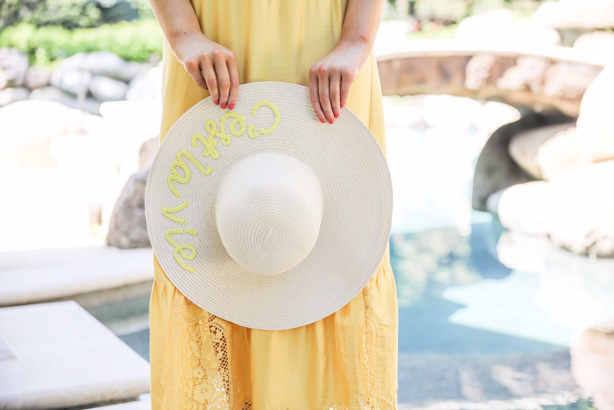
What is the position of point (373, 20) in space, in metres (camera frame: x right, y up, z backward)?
(0.12, 0.32, -0.88)

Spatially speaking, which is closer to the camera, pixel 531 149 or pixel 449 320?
pixel 449 320

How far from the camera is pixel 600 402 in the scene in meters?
1.76

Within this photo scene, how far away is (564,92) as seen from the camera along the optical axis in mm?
3633

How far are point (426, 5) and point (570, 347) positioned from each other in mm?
8517

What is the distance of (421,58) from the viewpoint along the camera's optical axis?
11.9 feet

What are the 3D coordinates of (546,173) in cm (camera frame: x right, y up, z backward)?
(213, 28, -447)

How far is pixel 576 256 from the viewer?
145 inches

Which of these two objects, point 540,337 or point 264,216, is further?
point 540,337

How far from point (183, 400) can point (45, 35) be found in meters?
8.77

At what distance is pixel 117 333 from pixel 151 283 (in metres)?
0.35

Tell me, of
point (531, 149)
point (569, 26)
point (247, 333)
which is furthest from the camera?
point (569, 26)

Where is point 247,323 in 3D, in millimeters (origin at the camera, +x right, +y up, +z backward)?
(-109, -217, -920)

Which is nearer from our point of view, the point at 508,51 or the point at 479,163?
the point at 508,51

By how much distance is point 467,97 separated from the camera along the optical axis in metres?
3.89

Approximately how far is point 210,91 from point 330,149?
23 cm

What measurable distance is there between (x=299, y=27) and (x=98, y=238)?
310 centimetres

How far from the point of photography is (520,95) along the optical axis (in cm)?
378

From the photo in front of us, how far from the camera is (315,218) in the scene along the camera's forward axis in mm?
838

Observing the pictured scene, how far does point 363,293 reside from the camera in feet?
3.08

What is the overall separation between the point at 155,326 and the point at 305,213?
0.35m

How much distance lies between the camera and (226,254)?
91 cm

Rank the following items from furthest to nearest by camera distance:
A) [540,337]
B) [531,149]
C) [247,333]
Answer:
[531,149] > [540,337] > [247,333]
